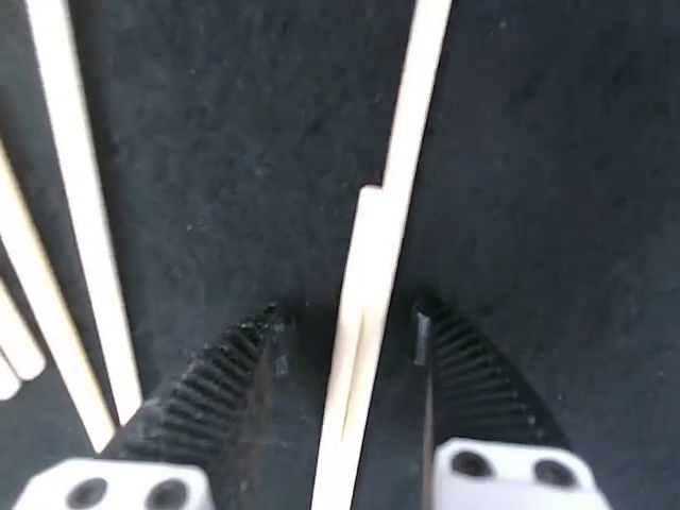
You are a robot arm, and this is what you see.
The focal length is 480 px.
Operator: How far off is point (457, 337) from whoever took this picture?
Robot: 109mm
Operator: does point (47, 490) sit closer to the lens than point (589, 189) does
True or false?
Robot: true
Operator: How far back from the lens is point (581, 83)?
Robot: 108mm
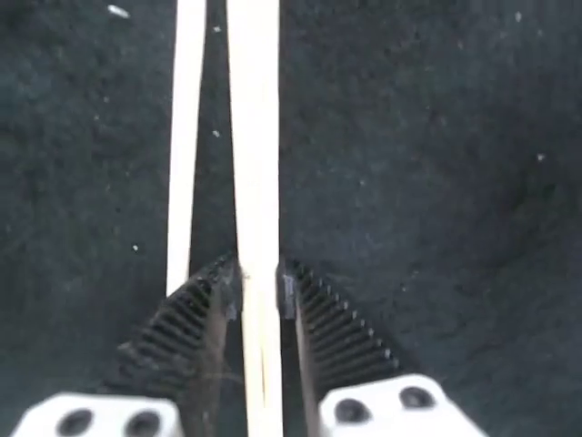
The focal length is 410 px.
Operator: How far off is point (165, 160) from whoever took this picture?
Robot: 120mm
Operator: does point (428, 355) sit closer to the lens than point (105, 19) does
True or false?
Robot: false
Operator: How far back from the lens is point (287, 337)?
Robot: 139mm
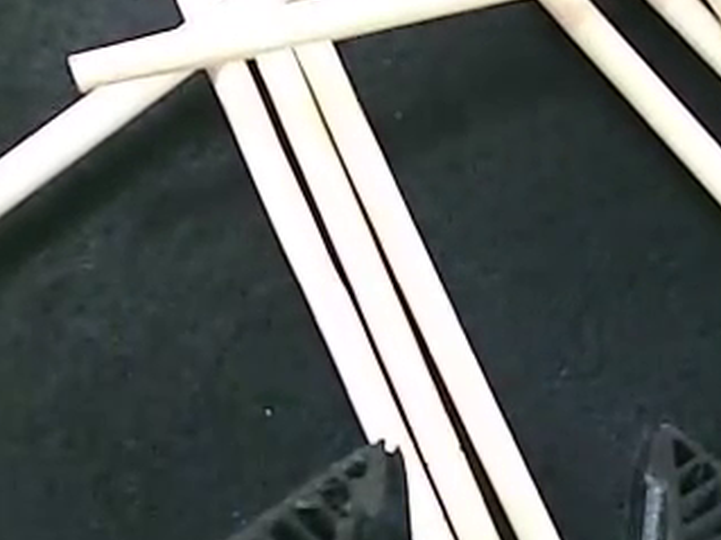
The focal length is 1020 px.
Operator: How far off is point (500, 59) from whoever took this picture?
Robot: 163mm
Operator: How far back from the lens is point (168, 419)?
Robot: 156mm
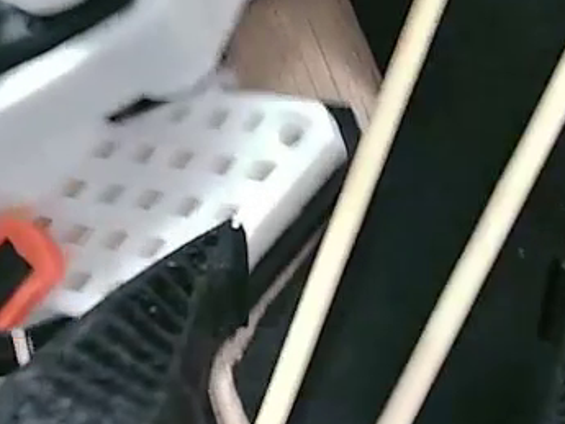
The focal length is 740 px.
Operator: How far off is point (382, 135) from whoever took this picture?
Robot: 159mm
Operator: How far back from the lens is point (110, 223)?
Robot: 162mm
